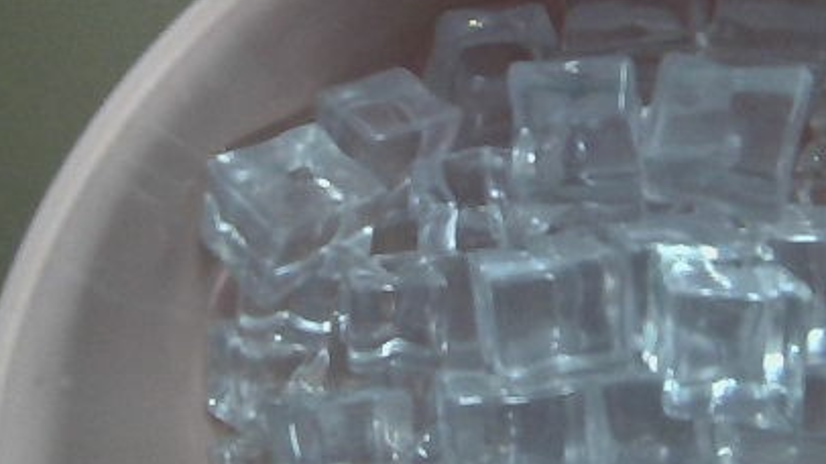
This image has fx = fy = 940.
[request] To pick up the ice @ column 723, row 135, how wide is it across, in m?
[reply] about 0.025 meters
